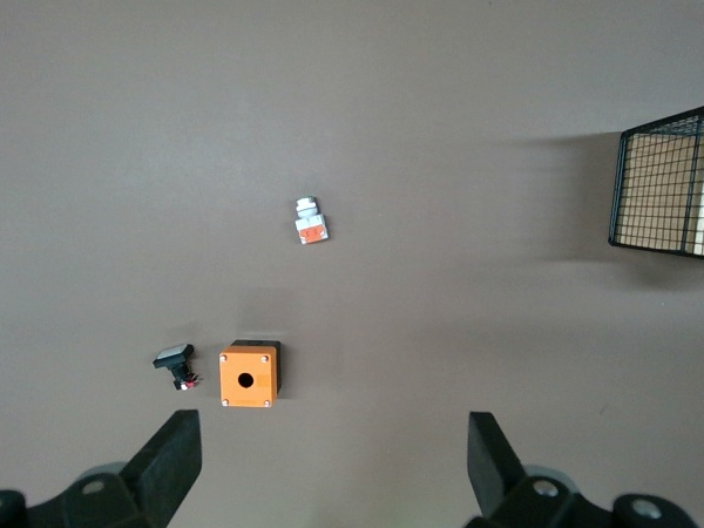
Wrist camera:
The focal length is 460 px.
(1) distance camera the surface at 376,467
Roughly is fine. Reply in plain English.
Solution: Measured from the camera, the surface at 376,467 is 0.70 m away.
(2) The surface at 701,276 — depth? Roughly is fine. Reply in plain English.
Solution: Judging by eye, the surface at 701,276 is 0.63 m from the camera.
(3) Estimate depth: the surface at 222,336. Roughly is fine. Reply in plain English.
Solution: From where the picture was taken, the surface at 222,336 is about 0.69 m away.
